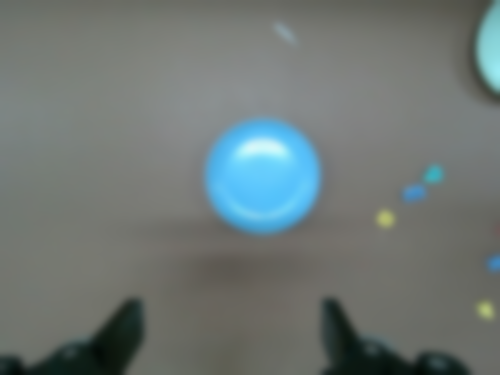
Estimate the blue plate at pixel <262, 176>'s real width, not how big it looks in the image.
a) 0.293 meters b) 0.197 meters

b

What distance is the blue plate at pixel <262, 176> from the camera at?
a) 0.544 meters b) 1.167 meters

a

